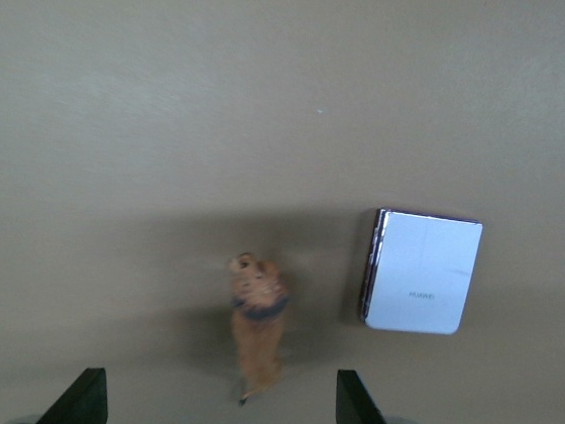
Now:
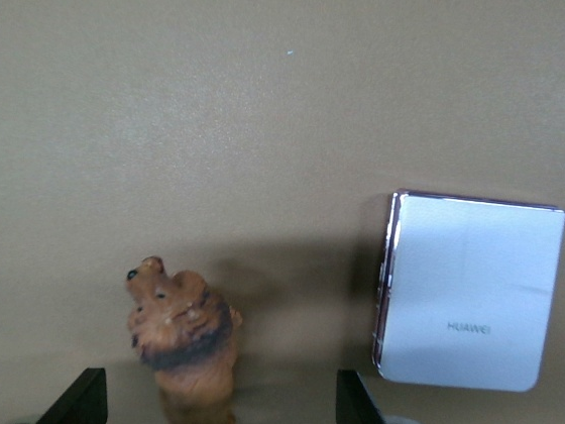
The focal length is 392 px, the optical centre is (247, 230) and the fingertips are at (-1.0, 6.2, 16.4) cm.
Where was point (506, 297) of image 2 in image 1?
[445, 276]
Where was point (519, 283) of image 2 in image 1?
[452, 268]
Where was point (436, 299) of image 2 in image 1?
[403, 278]
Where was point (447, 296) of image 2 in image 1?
[410, 276]
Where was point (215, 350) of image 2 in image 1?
[284, 308]
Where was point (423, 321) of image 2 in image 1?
[394, 291]
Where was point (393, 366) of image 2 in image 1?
[375, 320]
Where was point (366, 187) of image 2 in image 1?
[363, 203]
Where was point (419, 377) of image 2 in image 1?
[390, 325]
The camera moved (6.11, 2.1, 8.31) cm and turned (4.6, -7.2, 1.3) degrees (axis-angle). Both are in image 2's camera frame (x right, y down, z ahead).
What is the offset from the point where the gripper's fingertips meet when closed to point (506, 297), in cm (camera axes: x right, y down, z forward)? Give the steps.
Match in image 1: (445, 276)
Lens distortion: small, but the point shifts too little to triangulate reliably
Estimated depth ≈ 17.6 cm
Right of the camera ≈ 11.8 cm
Down from the camera ≈ 3.0 cm
Offset = (right, down, depth) − fingertips = (11.8, 3.0, 17.6) − (-1.0, 6.2, 16.4) = (12.8, -3.2, 1.2) cm
Would the fingertips close on that exact spot? no
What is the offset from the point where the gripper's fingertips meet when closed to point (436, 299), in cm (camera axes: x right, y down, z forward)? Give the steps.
Match in image 1: (403, 278)
Lens distortion: small
Without the rotation = (403, 278) rotated by (-4.6, 7.2, -1.3) degrees = (468, 310)
Disparity in x = 468 − 436 = 32 px
Pixels from centre = 468 − 247 = 221 px
Depth = (focal length × move right − pixels from centre × move ahead) / disparity = (392 × 6.11 − 221 × 8.31) / 32 = (2395.12 − 1836.51) / 32 = 558.61 / 32 = 17.5 cm
Right of the camera = (x − centre x) × depth / focal length = (436 − 247) × 17.5 / 392 = 8.4 cm
Down from the camera = (y − centre y) × depth / focal length = (299 − 230) × 17.5 / 392 = 3.1 cm
Offset = (right, down, depth) − fingertips = (8.4, 3.1, 17.5) − (-1.0, 6.2, 16.4) = (9.4, -3.1, 1.1) cm
Would the fingertips close on that exact spot? no
